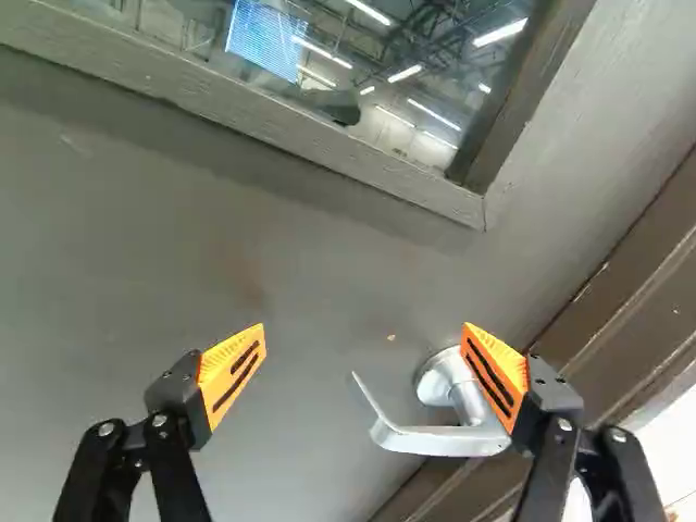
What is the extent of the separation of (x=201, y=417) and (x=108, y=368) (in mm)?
137

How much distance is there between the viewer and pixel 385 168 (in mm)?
149

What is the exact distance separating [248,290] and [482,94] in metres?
0.19

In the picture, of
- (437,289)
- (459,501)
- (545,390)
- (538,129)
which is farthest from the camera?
(459,501)

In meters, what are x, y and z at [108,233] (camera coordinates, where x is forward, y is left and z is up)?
(0.146, 0.144, 0.022)

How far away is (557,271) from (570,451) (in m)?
0.17

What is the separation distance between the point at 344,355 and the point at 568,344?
0.20m

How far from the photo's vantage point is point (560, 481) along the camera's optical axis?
0.270 feet

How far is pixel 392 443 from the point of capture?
0.599 feet

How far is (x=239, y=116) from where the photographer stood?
0.407 ft

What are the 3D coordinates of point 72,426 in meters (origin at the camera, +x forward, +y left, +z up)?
(0.209, 0.244, -0.133)

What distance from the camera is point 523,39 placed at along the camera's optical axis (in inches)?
5.63

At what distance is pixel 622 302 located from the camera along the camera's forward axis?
0.20m

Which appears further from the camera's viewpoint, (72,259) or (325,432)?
(325,432)

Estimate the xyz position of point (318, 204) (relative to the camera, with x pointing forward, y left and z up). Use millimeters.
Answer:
(160, 25, 41)

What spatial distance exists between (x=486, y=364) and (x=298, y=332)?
132mm

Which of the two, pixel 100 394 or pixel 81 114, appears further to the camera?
pixel 100 394

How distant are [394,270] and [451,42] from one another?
0.14m

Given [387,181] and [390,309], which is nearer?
[387,181]

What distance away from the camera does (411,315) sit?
21.5 cm

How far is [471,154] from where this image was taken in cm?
17.0

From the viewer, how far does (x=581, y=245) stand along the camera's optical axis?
0.21m

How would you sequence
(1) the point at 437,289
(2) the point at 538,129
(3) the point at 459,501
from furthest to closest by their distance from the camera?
(3) the point at 459,501 > (1) the point at 437,289 > (2) the point at 538,129
